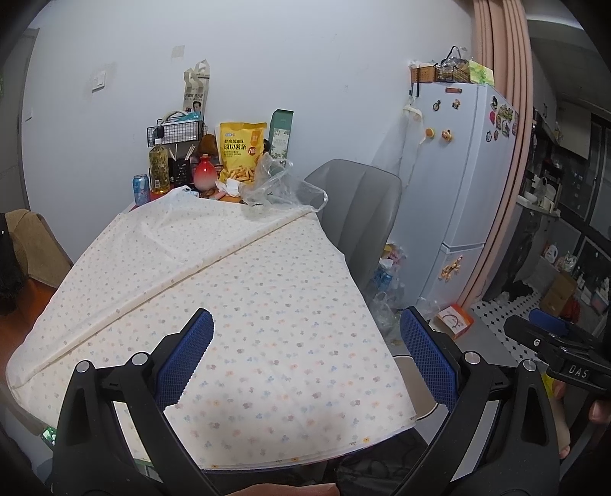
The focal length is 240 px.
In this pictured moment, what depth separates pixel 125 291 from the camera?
35.1 cm

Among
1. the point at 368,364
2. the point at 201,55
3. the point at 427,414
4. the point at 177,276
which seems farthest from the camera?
the point at 201,55

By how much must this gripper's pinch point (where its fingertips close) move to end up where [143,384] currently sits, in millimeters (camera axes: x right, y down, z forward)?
(-49, 8, -82)

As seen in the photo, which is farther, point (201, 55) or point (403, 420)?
point (201, 55)

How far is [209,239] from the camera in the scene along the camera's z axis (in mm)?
563

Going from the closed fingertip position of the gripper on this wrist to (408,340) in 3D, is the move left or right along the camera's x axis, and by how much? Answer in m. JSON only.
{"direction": "right", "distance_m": 0.050}

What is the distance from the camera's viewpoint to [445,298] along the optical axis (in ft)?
4.17

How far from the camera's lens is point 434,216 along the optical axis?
3.668 feet

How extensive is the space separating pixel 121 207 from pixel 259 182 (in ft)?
3.26

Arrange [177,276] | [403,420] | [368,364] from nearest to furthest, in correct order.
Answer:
[403,420], [368,364], [177,276]

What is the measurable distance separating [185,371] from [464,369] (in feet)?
0.34

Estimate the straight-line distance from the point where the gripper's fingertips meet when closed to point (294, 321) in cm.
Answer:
25.9

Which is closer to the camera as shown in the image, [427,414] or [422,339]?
[422,339]

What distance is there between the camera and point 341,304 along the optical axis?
16.47 inches

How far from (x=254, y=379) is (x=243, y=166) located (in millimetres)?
840

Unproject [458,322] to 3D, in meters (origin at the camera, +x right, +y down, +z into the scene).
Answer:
(0.971, 0.496, 1.205)

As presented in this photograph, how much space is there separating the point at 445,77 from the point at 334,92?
622 mm

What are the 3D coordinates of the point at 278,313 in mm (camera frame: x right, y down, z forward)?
(-46, 117, 383)

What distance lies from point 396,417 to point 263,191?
58.3cm

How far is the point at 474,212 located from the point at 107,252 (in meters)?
1.49

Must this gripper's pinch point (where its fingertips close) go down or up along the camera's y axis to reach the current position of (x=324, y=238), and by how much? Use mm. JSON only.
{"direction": "up", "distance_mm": 52}

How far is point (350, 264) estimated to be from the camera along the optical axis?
3.141ft

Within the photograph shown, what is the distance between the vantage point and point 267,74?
93.0 cm

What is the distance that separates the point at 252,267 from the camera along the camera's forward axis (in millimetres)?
488

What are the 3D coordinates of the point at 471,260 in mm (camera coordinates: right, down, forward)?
(1019, 101, 1182)

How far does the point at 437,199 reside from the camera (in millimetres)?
1077
